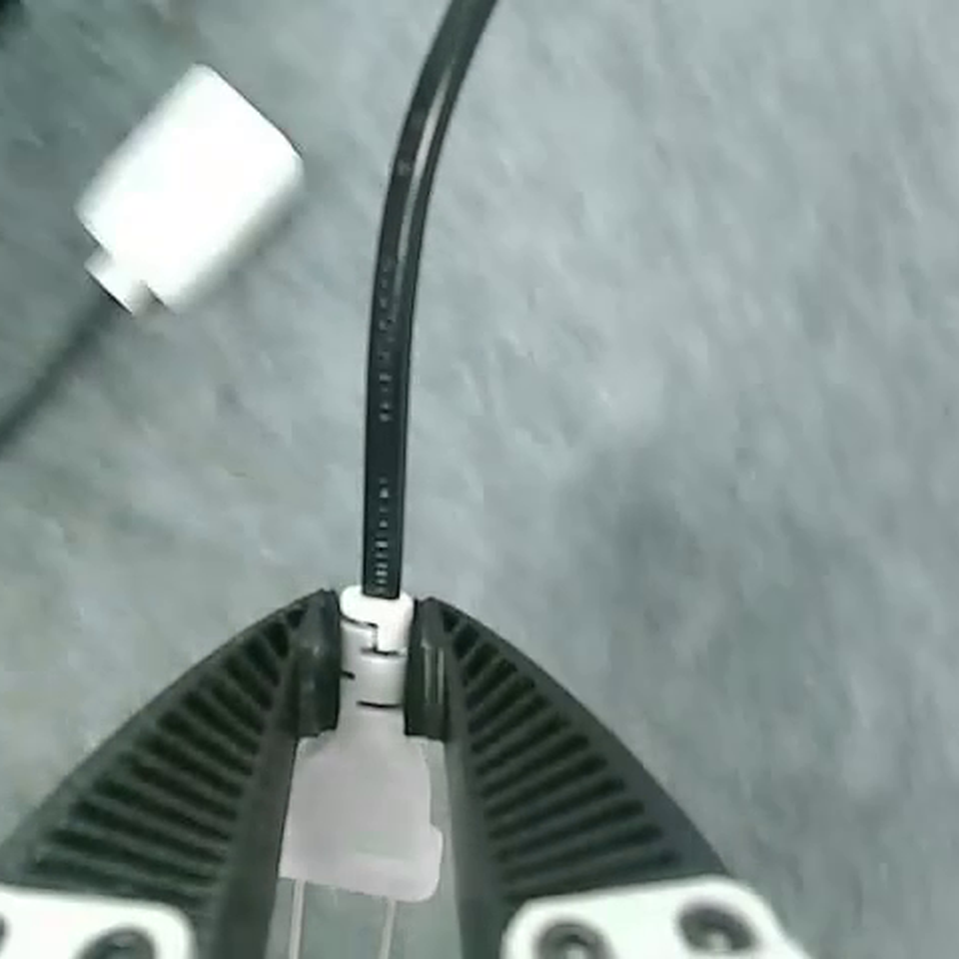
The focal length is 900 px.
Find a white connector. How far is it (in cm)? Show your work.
Position in the image: (186, 198)
Edges: (104, 285), (260, 116)
Span in the image = sqrt((260 - 104)**2 + (285 - 116)**2) = 230 px
Real span ~ 5.8 cm
Distance from the camera = focal length * real span / span in the image = 900 * 5.8 / 230 = 22.7 cm
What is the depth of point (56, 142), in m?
0.239
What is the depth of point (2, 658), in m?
0.238
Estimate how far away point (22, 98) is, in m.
0.238
